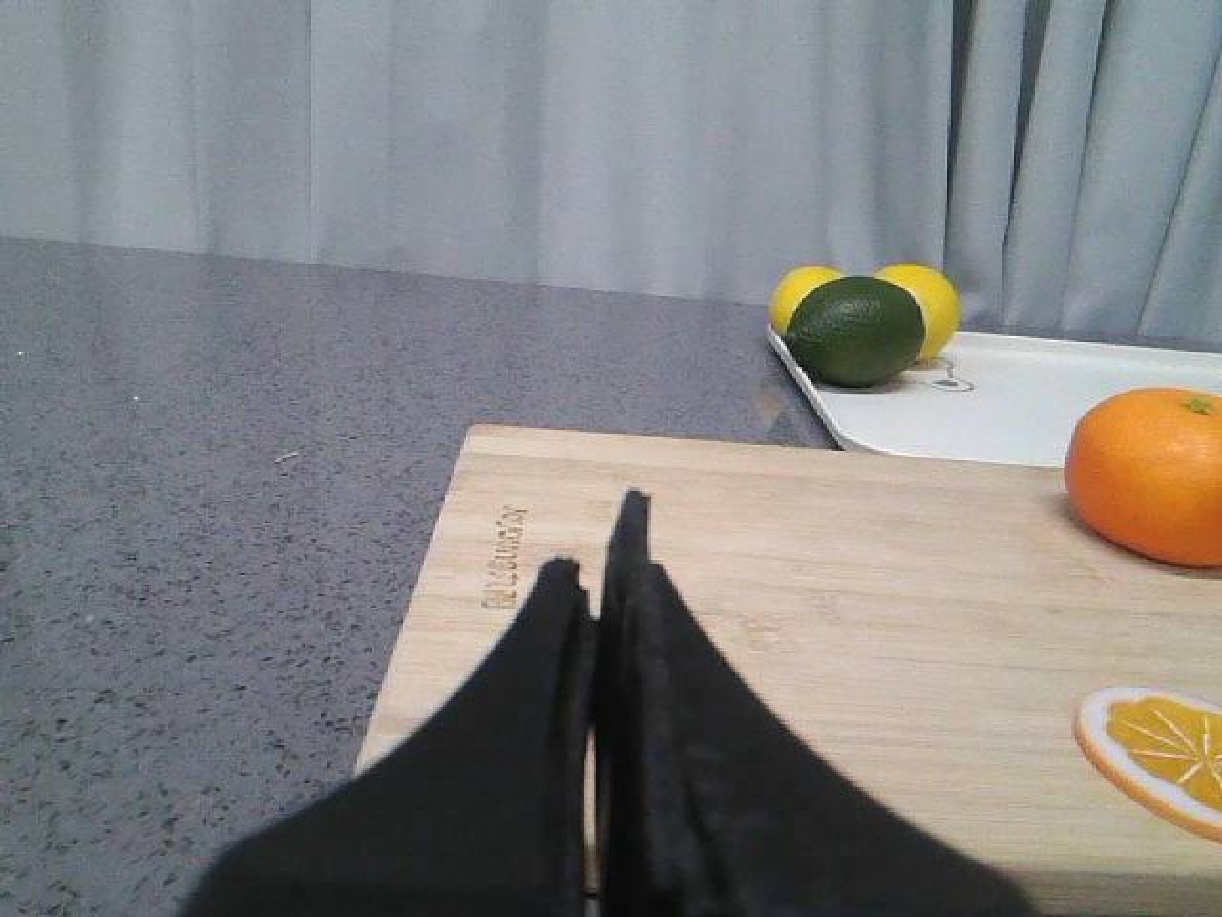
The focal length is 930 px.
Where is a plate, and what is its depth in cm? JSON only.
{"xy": [1003, 400], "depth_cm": 57.9}
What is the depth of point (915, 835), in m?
0.065
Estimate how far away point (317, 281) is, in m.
0.719
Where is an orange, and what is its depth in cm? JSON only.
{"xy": [1142, 463], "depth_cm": 34.7}
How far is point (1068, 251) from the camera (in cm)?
79.7
